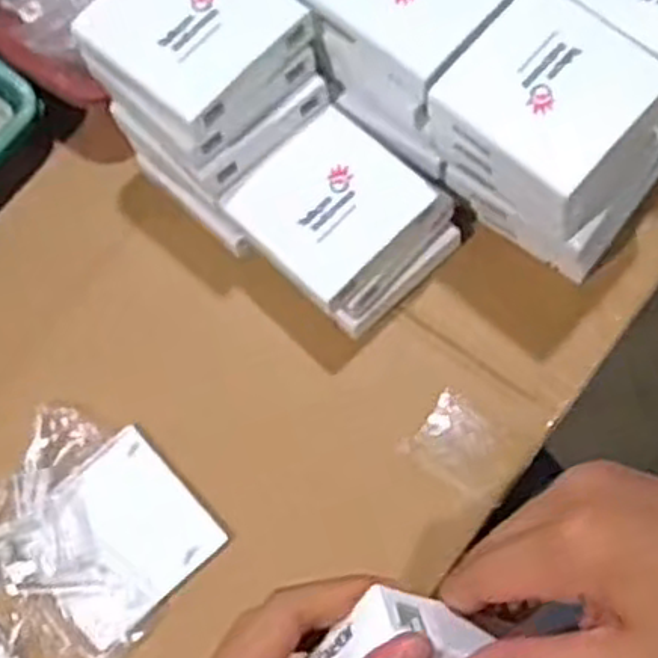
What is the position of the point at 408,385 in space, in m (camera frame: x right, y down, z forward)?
(0.045, 0.032, 0.554)

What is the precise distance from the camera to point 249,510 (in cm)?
53.0

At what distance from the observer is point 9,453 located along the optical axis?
55.1cm

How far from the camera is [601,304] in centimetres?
55.9

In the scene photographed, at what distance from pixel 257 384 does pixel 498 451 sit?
5.55 inches

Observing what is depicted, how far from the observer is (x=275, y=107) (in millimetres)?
521

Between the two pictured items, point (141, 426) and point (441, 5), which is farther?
point (141, 426)

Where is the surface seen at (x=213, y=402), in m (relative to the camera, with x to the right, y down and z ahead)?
(-0.065, 0.041, 0.556)

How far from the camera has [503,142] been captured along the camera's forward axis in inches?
18.07

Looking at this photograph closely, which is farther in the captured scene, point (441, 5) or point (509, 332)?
point (509, 332)

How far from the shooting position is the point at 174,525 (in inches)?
20.83

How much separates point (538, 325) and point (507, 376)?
0.114ft

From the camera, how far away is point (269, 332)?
0.569 m

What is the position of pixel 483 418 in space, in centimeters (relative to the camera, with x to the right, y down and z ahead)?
(8.7, 5.1, 54.6)

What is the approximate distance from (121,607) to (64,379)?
13.5 centimetres

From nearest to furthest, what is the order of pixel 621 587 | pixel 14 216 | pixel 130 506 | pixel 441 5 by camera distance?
pixel 621 587
pixel 441 5
pixel 130 506
pixel 14 216

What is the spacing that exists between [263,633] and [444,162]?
11.19 inches

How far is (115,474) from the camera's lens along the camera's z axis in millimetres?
541

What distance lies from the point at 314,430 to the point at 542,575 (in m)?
0.234

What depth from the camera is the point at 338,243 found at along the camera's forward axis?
514 millimetres

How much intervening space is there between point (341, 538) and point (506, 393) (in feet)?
0.404

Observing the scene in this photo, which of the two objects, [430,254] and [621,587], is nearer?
[621,587]

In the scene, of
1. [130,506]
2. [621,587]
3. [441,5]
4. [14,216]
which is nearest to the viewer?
[621,587]
